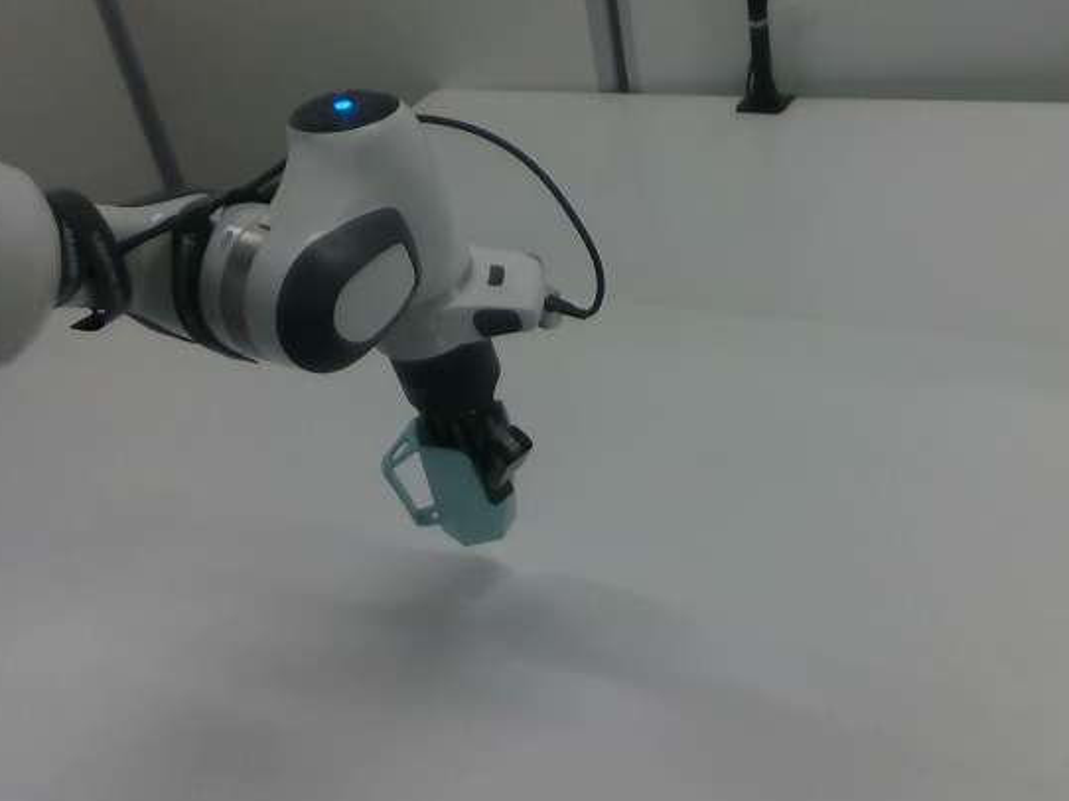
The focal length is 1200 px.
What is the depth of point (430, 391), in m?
0.849
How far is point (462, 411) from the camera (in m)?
0.884
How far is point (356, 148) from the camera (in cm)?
71.3
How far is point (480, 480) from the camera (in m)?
0.959
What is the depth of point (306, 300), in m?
0.689
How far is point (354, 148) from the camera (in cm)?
71.3
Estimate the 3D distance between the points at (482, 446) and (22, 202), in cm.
44.2
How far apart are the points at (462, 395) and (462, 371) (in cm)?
2.0
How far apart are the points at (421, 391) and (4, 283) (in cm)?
36.5
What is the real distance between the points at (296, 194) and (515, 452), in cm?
26.3
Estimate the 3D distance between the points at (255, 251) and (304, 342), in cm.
6.0
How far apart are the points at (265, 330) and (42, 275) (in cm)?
17.0
